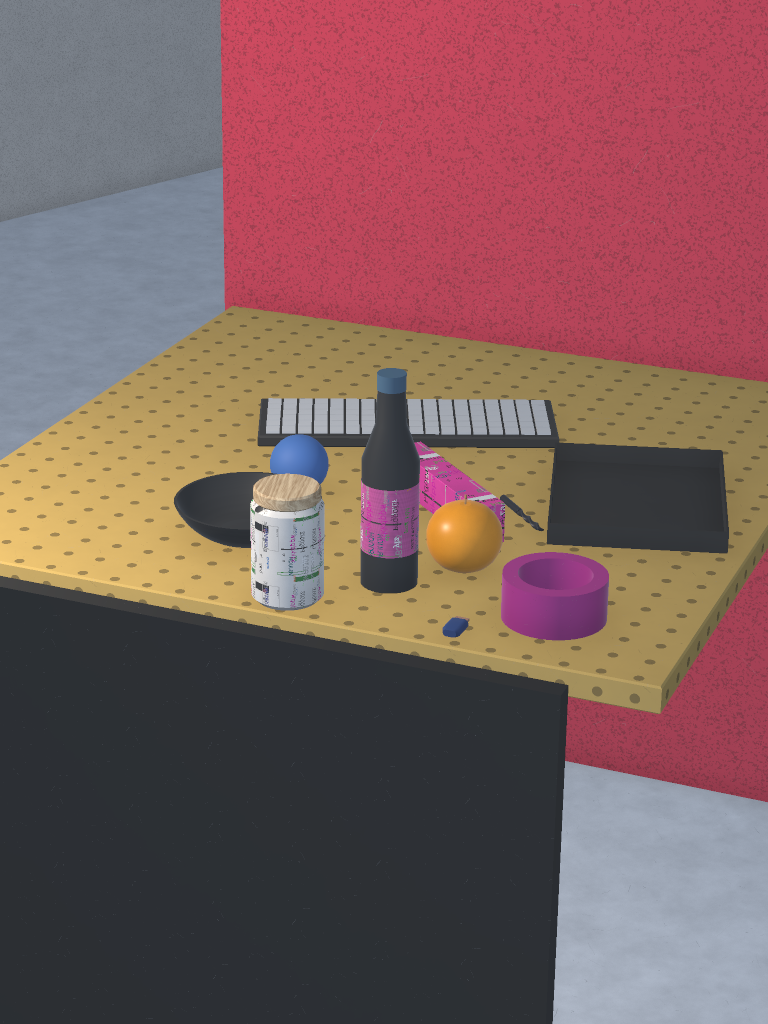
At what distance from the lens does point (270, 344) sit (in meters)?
3.203

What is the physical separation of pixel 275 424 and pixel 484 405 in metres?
0.266

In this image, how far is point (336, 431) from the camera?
2.867 m

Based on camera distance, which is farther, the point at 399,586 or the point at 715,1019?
the point at 715,1019

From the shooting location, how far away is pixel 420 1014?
210.1 cm

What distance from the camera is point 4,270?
18.005 feet

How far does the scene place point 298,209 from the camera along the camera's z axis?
128.26 inches

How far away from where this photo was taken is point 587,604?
2389mm

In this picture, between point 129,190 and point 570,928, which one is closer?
point 570,928

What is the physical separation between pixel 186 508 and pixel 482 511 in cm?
33.6

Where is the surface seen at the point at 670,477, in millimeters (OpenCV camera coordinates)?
(330, -40, 2783)

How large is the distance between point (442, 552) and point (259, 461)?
389 millimetres

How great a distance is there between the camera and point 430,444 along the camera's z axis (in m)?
2.865

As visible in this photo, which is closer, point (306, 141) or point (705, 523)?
point (705, 523)

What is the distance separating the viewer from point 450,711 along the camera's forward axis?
1975mm

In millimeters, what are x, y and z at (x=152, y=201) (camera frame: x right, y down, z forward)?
(-578, -775, 6025)

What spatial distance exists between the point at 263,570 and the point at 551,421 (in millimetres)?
602
